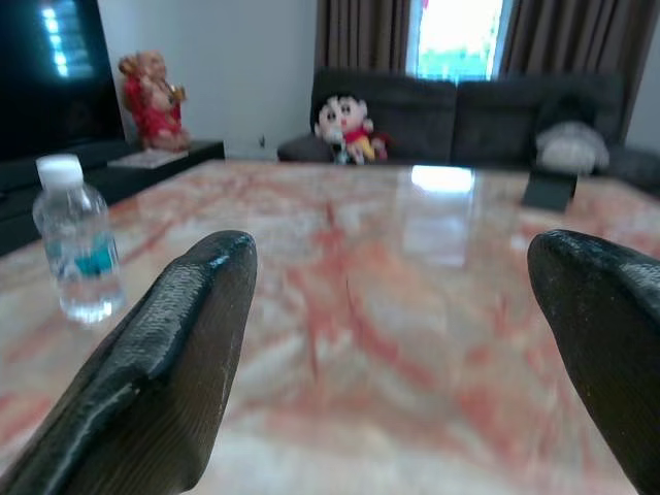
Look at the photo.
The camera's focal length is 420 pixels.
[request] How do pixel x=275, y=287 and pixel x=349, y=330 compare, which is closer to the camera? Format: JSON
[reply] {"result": "pixel x=349, y=330"}
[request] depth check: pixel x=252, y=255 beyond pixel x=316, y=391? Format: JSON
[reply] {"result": false}
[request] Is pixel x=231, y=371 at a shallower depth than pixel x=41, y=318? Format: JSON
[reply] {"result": true}
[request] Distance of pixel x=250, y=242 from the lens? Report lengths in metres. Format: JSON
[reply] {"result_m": 0.100}
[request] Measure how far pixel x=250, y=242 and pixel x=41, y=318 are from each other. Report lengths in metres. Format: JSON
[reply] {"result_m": 0.362}
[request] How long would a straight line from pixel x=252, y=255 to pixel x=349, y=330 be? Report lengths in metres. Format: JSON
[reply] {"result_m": 0.263}
